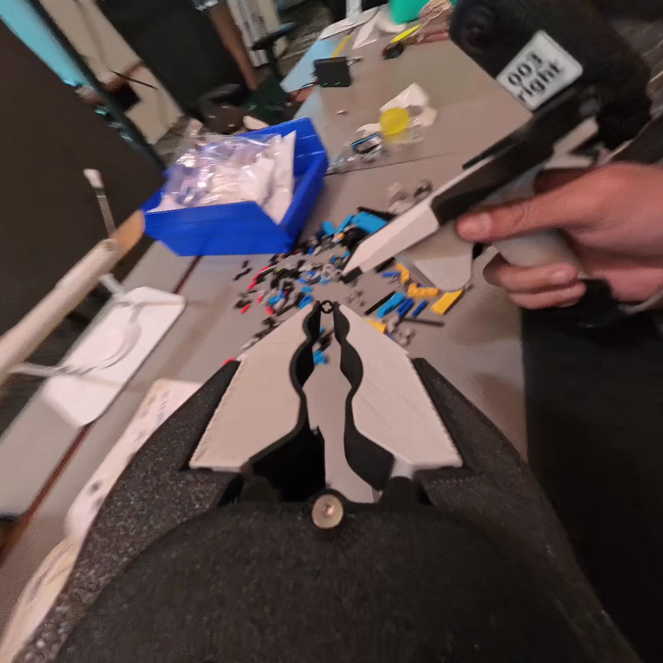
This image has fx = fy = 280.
1. I'd like to know the distance between the surface at (196, 383) and the surface at (630, 281). Round it. Reply in plain English.
Measured in 3D, the distance from the surface at (196, 383) to the surface at (630, 281) is 41 centimeters.
2. i need the depth for the surface at (630, 281)
Round it. Reply in plain English.
The distance between the lens and the surface at (630, 281) is 17 centimeters.
3. Depth to the surface at (493, 203), please. Round it. Reply in plain English.
From where the picture was taken, the surface at (493, 203) is about 16 centimeters away.
4. Check whether the distance from the camera to the surface at (283, 1) exceeds 300 centimeters.
yes
5. How far does the surface at (20, 547) lie from the point of view of this shot? Round it. Reply in plain English.
The distance between the lens and the surface at (20, 547) is 31 centimeters.
6. Need depth of the surface at (625, 302) from the camera. Round it. Reply in plain English.
The image puts the surface at (625, 302) at a depth of 17 centimeters.
7. Distance of the surface at (625, 302) relative to the surface at (283, 1)? Round it. Reply in plain English.
The distance of the surface at (283, 1) from the surface at (625, 302) is about 710 centimeters.
